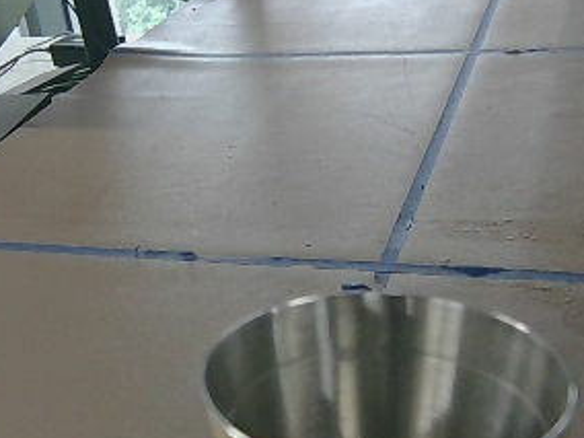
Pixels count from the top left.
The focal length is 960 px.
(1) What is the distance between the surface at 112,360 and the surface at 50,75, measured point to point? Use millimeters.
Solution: 678
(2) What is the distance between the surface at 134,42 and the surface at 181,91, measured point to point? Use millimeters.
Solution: 201
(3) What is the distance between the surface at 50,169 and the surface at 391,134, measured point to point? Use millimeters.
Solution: 287
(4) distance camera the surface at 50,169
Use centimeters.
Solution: 80.5
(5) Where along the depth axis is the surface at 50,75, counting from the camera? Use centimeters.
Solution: 115.0
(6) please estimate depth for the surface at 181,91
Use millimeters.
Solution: 935
